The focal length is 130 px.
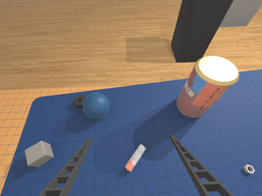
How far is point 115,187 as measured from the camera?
219 mm

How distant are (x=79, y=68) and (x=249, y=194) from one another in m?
1.60

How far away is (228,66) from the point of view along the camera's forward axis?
202mm

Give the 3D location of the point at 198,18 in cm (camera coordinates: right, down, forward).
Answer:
(58.3, -68.5, 108.6)

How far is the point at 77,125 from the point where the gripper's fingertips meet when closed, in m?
0.19

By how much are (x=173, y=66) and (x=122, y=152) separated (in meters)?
1.40

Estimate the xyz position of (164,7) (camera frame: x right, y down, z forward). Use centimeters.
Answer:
(60.8, -165.3, 230.3)

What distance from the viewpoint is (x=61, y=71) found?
4.827 ft

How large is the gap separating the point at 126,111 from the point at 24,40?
2.36 meters

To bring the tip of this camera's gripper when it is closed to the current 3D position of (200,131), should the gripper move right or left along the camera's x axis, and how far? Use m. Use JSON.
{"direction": "right", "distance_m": 0.148}

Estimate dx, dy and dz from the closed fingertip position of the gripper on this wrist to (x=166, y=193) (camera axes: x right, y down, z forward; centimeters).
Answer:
(5.9, 11.8, 7.4)

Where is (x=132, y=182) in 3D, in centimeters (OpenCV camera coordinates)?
(0.3, 14.9, 22.3)

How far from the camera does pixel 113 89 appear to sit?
13.22 inches

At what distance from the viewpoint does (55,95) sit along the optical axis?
1.086ft

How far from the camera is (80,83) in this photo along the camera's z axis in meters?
1.36

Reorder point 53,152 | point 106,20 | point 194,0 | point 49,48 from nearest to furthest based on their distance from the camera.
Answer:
point 53,152 → point 194,0 → point 49,48 → point 106,20

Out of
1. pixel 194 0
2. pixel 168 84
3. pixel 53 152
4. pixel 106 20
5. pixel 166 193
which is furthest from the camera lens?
pixel 106 20

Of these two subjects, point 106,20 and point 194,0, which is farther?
point 106,20

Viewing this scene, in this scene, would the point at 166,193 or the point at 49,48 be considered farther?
the point at 49,48

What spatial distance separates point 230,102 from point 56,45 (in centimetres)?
206.4

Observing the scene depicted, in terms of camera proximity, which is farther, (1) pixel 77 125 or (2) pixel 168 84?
(2) pixel 168 84

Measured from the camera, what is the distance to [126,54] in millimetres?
1603

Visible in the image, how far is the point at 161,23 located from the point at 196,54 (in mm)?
961

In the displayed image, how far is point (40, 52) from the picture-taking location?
168.6 cm

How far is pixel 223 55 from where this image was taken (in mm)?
1542

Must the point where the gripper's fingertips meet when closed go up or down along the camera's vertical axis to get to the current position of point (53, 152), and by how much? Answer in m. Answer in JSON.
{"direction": "down", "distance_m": 0.066}

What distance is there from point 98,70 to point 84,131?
1.29 m
